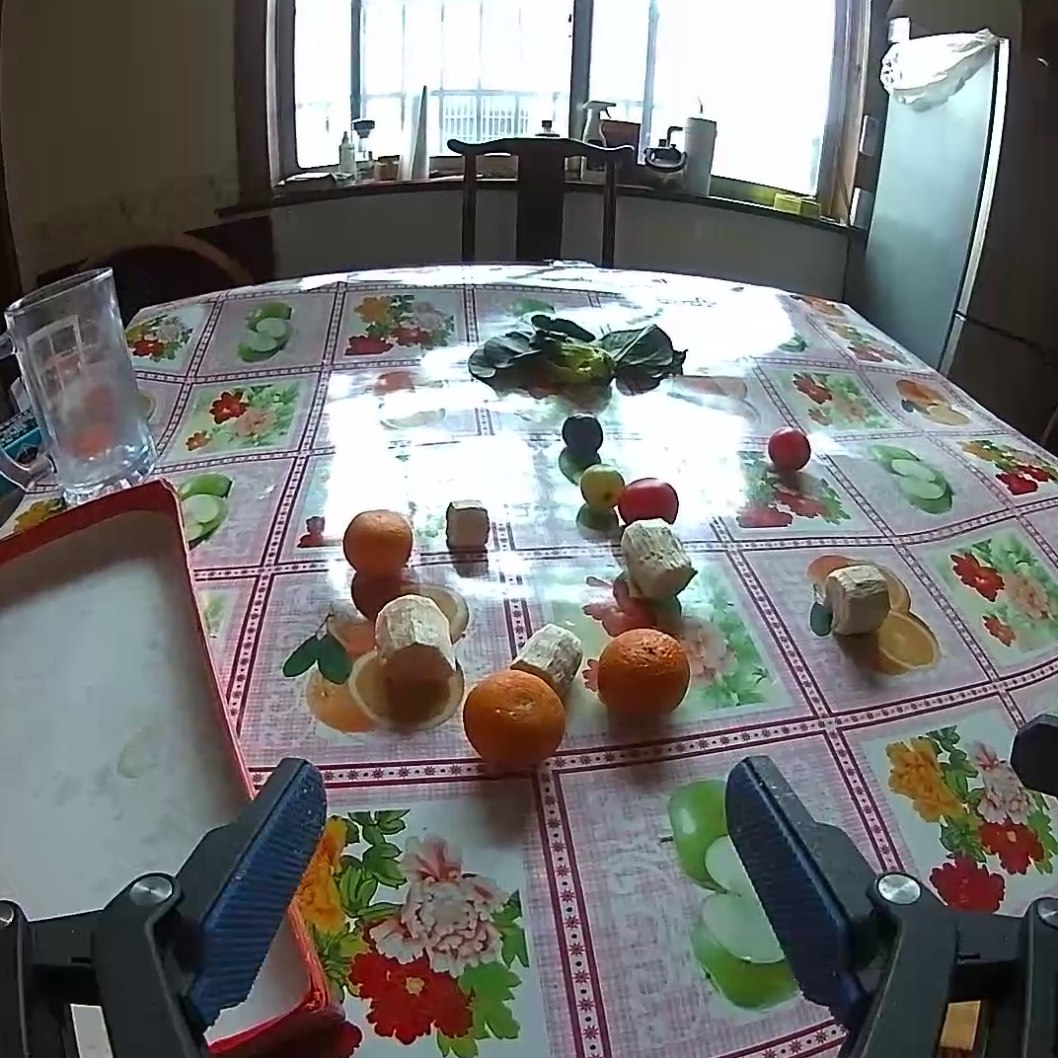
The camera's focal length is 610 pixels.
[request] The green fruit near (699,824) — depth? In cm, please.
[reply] 20.1 cm or so.
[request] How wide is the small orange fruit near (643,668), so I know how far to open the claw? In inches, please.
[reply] roughly 1.4 in
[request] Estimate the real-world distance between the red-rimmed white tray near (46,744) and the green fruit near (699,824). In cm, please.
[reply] Looks like 27.4 cm.
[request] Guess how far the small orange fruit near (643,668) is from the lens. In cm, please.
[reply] The small orange fruit near (643,668) sits about 22.0 cm away.
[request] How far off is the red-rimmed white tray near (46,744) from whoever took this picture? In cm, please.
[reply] The red-rimmed white tray near (46,744) sits about 20.3 cm away.
